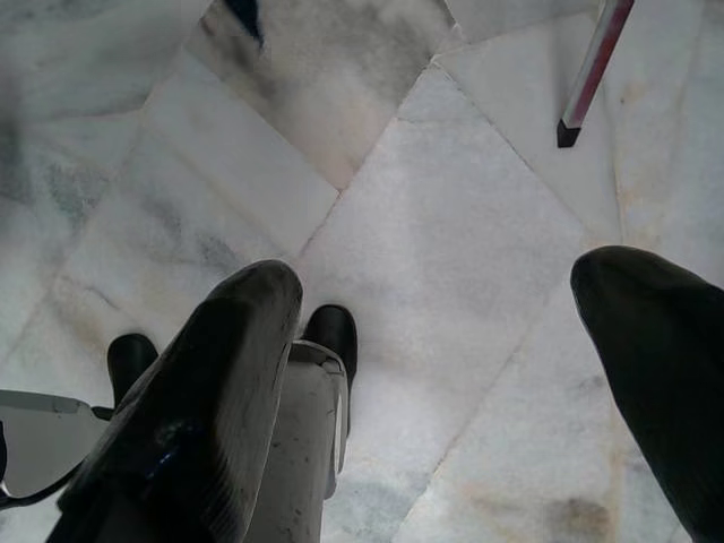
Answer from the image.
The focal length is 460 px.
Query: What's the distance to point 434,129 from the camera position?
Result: Around 62.4 cm.
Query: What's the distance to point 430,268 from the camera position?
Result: Around 62.4 cm.
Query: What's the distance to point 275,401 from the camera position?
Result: Around 8.6 cm.
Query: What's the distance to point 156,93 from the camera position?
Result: Around 62.4 cm.
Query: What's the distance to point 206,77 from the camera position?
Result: Around 62.5 cm.
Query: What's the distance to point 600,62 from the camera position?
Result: Around 52.1 cm.
